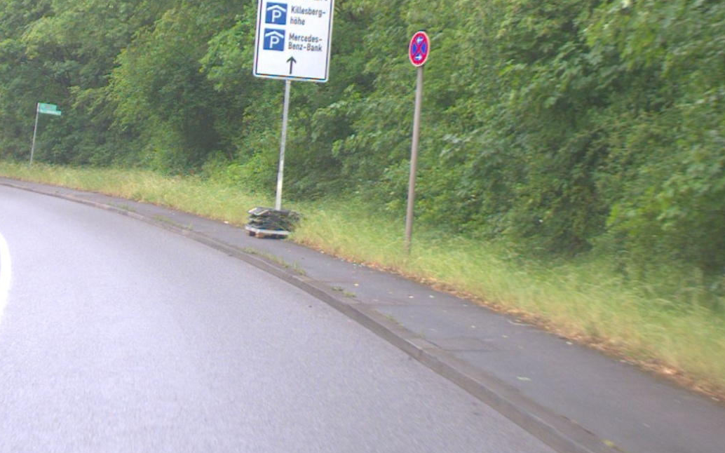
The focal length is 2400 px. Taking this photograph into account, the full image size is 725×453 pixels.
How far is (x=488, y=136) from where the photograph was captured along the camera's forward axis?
35344 mm

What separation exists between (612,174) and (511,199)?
341 cm

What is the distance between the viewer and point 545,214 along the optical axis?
3119cm

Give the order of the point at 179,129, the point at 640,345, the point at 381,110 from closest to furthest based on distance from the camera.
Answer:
the point at 640,345 < the point at 381,110 < the point at 179,129

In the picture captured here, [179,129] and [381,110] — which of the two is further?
[179,129]

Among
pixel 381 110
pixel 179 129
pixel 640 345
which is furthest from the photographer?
pixel 179 129

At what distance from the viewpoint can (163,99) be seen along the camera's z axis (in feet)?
241

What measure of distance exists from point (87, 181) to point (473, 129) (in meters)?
40.9

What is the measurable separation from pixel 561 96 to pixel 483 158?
1.44m

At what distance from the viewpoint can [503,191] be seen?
35.9m

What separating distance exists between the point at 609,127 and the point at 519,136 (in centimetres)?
365

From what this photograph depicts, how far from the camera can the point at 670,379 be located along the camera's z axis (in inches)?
625

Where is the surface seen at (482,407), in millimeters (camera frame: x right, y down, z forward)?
(725, 1090, 14620)

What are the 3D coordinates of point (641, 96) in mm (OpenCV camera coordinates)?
(3481, -1616, 30240)

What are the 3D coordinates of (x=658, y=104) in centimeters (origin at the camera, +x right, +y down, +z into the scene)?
(363, -149, 2974)

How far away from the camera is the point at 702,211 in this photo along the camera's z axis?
22.8 metres

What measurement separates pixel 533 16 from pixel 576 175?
4.25 meters

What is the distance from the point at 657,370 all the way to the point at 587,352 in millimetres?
1277

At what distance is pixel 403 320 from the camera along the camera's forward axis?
20.6m

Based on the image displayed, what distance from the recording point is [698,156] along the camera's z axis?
80.6 ft

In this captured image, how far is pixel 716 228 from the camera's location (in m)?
23.3

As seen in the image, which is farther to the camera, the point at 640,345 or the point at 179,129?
the point at 179,129

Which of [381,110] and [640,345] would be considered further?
[381,110]
